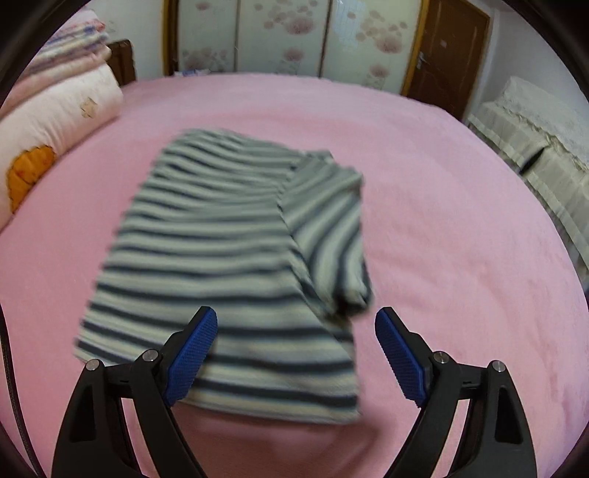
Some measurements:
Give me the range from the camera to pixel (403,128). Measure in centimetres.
Approx. 63.9 centimetres.
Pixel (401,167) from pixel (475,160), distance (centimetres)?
Approx. 48.6 centimetres.
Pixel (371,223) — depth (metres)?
Approx. 0.312 metres.
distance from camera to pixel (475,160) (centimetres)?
Approx. 59.1 centimetres.
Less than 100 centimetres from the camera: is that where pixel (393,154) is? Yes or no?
Yes.
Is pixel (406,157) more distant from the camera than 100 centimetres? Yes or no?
No.
